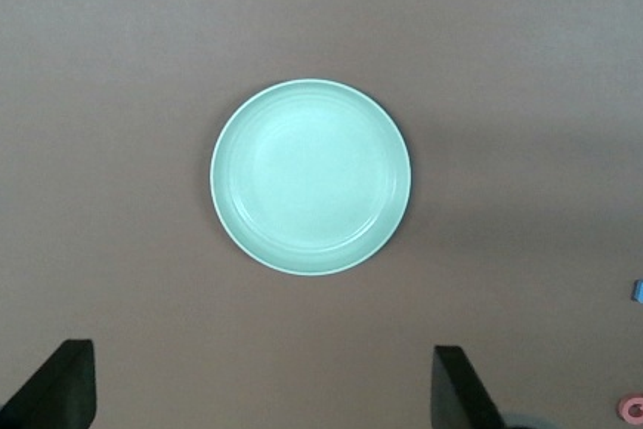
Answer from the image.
Question: From the camera, how far is the green plate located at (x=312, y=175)? Reply in plain English.
Answer: The depth is 59.3 cm.

Question: So if I just push forward from here, do I pass within 1 cm of the green plate? True or false?
Answer: False.

